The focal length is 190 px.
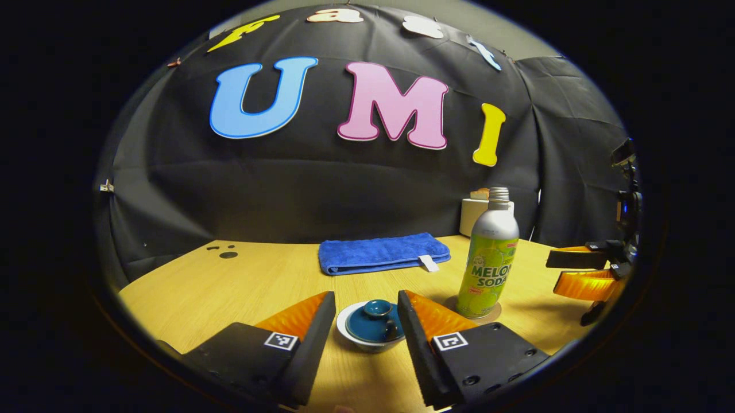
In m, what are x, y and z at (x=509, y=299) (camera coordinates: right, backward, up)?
(0.230, -0.209, -0.168)

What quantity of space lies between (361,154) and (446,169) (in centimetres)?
29.0

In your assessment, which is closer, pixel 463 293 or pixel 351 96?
pixel 463 293

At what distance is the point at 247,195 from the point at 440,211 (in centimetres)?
62.6

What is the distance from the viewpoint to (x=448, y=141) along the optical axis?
1.817ft

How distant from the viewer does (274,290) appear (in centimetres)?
25.0

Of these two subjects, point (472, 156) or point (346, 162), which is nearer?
point (346, 162)

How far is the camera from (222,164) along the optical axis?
1.324 feet

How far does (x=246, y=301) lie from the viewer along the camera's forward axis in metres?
0.198

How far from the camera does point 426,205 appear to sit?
1.949ft

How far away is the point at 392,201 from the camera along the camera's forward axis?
1.852ft

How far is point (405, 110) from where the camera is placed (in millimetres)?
499

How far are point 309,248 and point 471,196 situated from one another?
598 millimetres

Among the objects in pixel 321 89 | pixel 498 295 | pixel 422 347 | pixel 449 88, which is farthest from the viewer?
pixel 449 88

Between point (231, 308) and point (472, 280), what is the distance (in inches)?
12.85

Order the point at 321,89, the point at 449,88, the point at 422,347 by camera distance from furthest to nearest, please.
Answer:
the point at 449,88 → the point at 321,89 → the point at 422,347

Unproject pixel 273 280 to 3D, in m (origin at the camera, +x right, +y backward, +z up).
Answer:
(-0.180, -0.284, -0.146)

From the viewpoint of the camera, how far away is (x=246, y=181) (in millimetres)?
449

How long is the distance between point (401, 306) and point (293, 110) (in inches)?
21.99

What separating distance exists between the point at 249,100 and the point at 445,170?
2.243 feet

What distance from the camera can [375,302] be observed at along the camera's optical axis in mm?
157

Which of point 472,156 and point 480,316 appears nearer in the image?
point 480,316

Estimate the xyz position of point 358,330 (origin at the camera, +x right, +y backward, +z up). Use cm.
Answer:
(-1.2, -13.2, -12.0)
